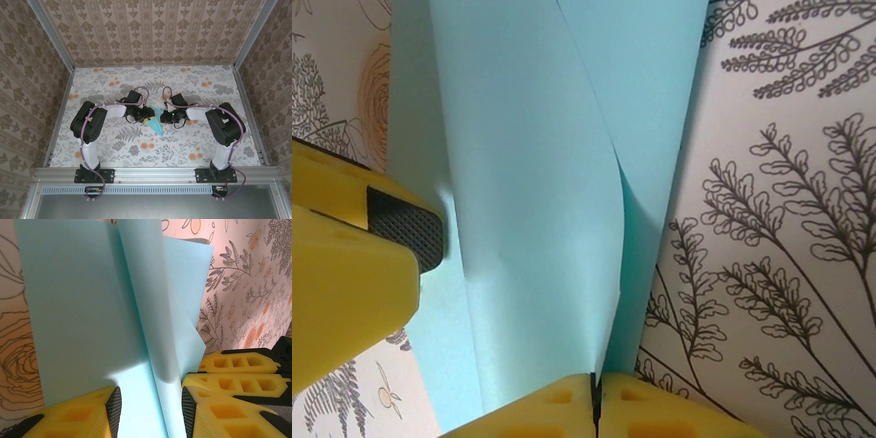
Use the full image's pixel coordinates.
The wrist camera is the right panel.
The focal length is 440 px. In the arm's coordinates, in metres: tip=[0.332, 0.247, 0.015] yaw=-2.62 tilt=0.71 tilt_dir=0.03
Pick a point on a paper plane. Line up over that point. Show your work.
Paper plane: at (532, 185)
Spot straight below the gripper: (605, 389)
Offset right in the picture ≈ -0.016 m
Offset up in the picture ≈ 0.045 m
Picture right, in the arm's axes = (cos(yaw), sin(yaw)) = (cos(-2.62), sin(-2.62)) = (-0.867, -0.498)
Picture up, in the arm's axes = (-sin(yaw), cos(yaw)) = (0.498, -0.867)
Move = offset right × picture right + offset up × picture up = -0.016 × (-0.867, -0.498) + 0.045 × (0.498, -0.867) = (0.036, -0.031) m
New position = tip + move = (0.332, 0.247) + (0.036, -0.031) = (0.368, 0.216) m
Length of the move = √(0.036² + (-0.031)²) = 0.048 m
Lined up to begin with (within 0.02 m)? 0.048 ≥ 0.02, so no
